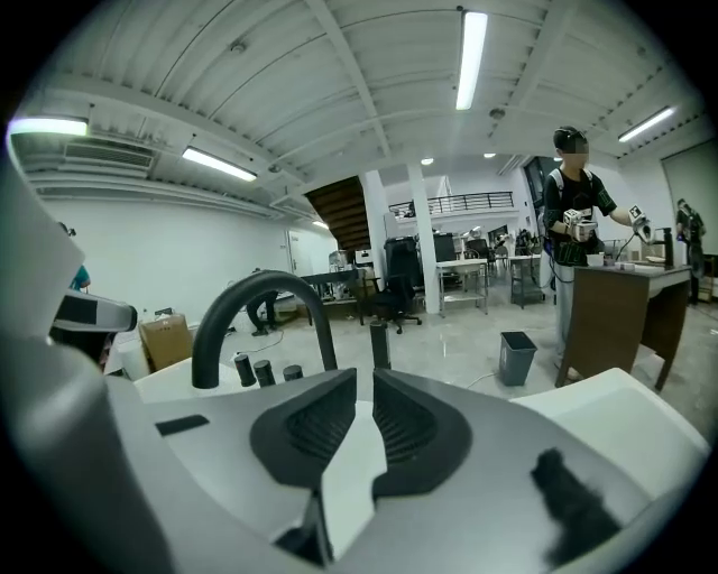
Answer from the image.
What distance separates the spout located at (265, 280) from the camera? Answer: 0.16 meters
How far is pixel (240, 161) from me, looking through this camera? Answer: 2.07 meters
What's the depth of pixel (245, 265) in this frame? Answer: 3.41 meters
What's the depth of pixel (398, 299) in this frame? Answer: 2.13 meters
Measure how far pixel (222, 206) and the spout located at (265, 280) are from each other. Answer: 4.16 meters
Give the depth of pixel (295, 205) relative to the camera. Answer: 4.11 meters
